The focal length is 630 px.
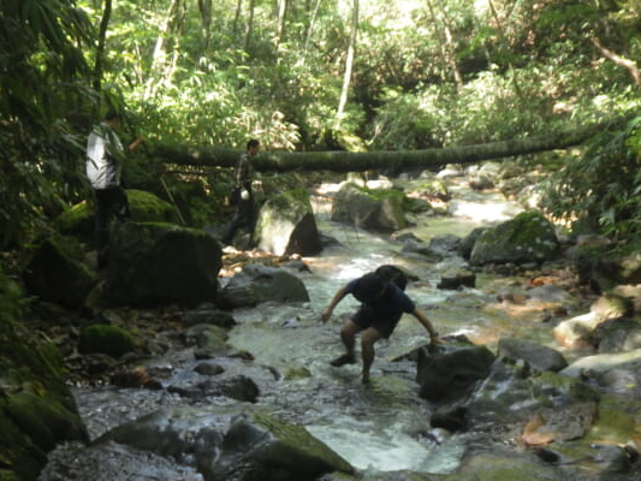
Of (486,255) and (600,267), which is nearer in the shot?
(600,267)

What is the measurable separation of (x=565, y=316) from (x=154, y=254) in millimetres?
5330

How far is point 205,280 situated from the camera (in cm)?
796

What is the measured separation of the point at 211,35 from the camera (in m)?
17.7

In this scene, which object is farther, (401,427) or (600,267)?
(600,267)

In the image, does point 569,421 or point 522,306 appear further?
point 522,306

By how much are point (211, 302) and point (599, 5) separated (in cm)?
1228

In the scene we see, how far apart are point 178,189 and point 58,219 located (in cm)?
304

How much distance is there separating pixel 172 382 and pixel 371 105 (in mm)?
20269

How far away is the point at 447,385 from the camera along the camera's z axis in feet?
18.6

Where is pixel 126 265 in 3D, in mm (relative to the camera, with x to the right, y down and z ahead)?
(-2254, 287, 7384)

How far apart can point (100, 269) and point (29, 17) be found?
18.1 ft

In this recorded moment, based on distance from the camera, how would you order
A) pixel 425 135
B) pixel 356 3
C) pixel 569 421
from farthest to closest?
pixel 425 135 → pixel 356 3 → pixel 569 421

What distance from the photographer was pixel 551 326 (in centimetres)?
794

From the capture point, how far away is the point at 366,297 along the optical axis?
5890mm

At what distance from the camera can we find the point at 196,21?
67.3 feet

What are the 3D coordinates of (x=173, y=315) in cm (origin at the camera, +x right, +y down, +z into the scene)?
(-175, 90, 756)

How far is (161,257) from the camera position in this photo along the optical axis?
24.7 ft

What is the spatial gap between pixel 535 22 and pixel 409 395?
58.7 feet

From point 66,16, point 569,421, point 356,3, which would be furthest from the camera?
point 356,3

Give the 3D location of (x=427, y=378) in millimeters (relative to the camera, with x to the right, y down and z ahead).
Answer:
(985, 1267, 5767)

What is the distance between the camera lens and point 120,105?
350cm

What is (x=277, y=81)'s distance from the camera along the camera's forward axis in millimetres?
16062
